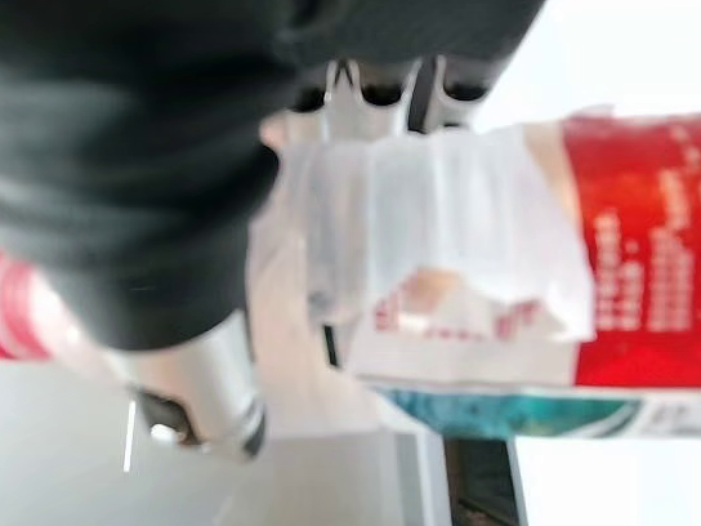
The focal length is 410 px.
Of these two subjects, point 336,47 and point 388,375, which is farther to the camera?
point 388,375

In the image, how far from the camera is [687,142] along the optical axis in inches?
4.18

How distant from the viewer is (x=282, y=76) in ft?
0.213

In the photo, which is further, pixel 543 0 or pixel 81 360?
pixel 81 360

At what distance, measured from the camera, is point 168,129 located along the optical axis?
5.4 centimetres

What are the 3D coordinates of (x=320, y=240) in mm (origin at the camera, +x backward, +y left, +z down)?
(-115, 9, -6)

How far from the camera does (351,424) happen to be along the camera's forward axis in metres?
0.127

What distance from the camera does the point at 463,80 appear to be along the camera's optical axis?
126 mm

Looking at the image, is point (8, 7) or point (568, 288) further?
point (568, 288)

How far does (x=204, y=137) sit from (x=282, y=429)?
0.345ft

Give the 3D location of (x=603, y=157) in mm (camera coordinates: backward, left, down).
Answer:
(-106, -60, -25)

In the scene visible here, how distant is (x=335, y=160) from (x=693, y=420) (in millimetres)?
117

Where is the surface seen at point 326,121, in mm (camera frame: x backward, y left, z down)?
(-156, 9, -53)

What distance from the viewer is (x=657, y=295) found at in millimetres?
104

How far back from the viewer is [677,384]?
106 mm

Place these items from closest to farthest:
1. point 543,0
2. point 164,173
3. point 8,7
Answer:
point 8,7
point 164,173
point 543,0

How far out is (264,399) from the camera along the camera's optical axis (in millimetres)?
125

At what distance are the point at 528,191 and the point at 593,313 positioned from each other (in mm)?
33

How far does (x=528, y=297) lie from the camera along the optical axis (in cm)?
10.1

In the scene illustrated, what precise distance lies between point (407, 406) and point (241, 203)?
0.073 m

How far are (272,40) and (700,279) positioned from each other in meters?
0.113

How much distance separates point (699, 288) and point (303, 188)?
103 millimetres

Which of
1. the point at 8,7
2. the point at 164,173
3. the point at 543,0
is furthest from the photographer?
the point at 543,0
